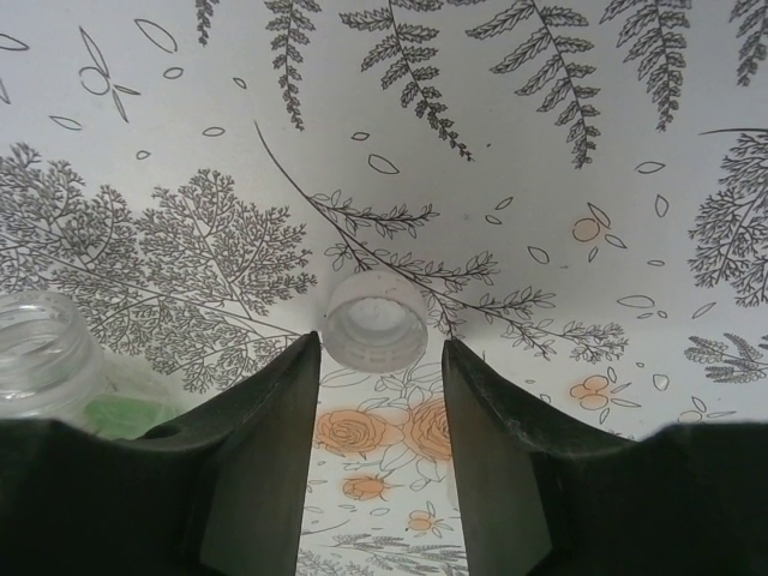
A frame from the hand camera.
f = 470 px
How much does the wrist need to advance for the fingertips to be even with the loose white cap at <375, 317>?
0.7 centimeters

